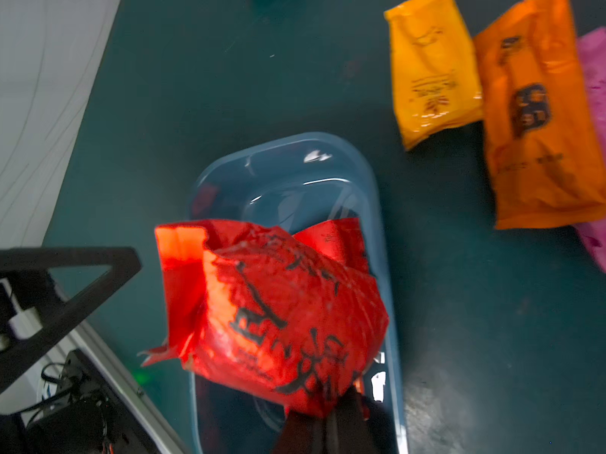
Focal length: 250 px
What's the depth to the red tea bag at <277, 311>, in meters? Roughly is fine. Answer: 0.07 m.
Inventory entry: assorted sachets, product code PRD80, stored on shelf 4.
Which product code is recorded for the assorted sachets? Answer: PRD80
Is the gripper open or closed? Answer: Closed on an item.
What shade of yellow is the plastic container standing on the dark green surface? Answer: The plastic container is blue rather than yellow.
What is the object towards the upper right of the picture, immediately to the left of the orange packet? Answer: It is a small yellow packet with dark printing on it.
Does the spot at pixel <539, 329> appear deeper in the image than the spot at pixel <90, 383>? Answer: No.
